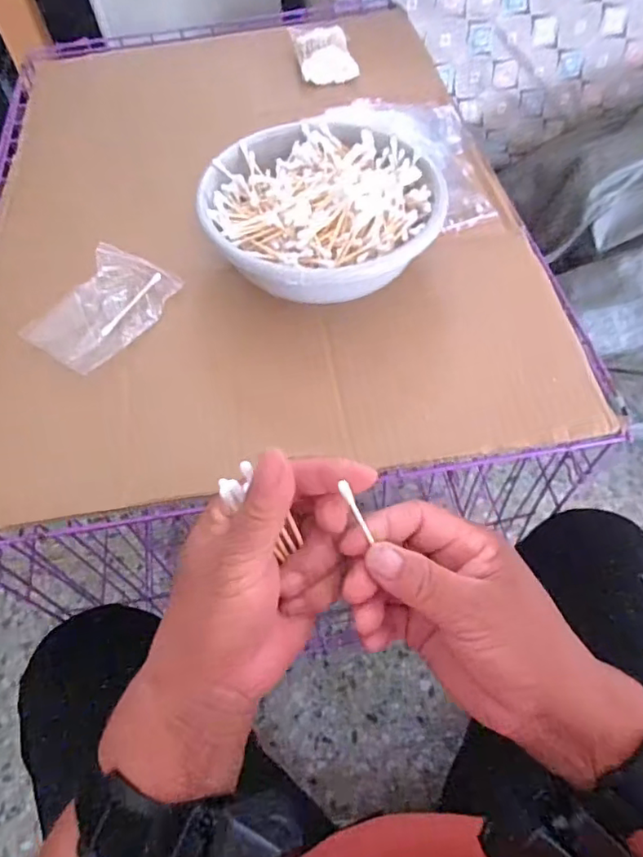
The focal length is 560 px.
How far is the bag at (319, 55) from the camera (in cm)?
65.7
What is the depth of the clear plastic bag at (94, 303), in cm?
45.0
